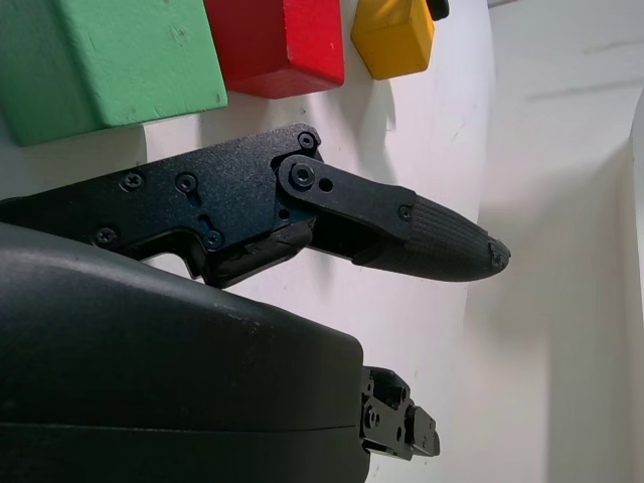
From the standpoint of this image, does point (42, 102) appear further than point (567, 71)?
No

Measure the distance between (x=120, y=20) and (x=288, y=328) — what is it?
8.7cm

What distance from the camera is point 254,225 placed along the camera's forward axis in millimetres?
82

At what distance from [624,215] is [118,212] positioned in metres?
0.74

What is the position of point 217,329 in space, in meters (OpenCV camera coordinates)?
(-0.018, 0.014, 0.062)

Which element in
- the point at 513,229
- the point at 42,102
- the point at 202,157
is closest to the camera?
the point at 202,157

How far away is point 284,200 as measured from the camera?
0.09 m

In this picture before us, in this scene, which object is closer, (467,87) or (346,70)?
(346,70)

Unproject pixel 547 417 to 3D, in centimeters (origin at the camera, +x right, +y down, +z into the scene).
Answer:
(30.5, 24.5, 55.0)

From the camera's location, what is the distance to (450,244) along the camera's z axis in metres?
0.10

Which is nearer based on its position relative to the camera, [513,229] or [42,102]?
[42,102]

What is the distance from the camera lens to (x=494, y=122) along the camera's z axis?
767 millimetres

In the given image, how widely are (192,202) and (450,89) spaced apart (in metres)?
0.53

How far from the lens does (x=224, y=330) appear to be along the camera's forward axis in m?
0.06

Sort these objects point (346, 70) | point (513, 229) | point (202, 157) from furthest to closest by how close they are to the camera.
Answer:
point (513, 229)
point (346, 70)
point (202, 157)

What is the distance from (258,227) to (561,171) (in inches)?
29.13

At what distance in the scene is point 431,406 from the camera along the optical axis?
474mm

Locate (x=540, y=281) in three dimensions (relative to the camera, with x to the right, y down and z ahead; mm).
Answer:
(334, 62, 624)

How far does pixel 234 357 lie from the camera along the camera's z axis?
6.4 cm

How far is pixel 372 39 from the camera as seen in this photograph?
0.29 m

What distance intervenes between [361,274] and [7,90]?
24.4 cm

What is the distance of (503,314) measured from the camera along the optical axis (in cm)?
62.3

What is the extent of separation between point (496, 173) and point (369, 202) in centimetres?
71.1
